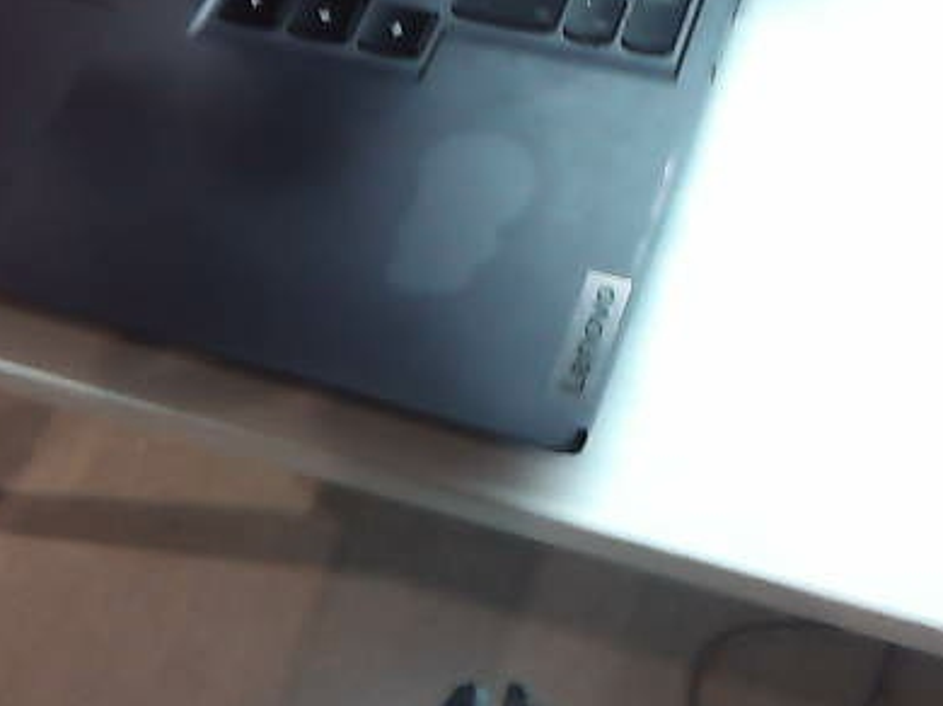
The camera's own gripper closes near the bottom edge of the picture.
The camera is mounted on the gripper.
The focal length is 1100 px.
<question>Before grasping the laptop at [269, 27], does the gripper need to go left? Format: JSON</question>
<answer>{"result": true}</answer>
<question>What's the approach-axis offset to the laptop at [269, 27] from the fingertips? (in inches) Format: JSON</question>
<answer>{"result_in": 8.5}</answer>
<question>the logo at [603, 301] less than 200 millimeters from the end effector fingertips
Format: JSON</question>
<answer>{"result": true}</answer>
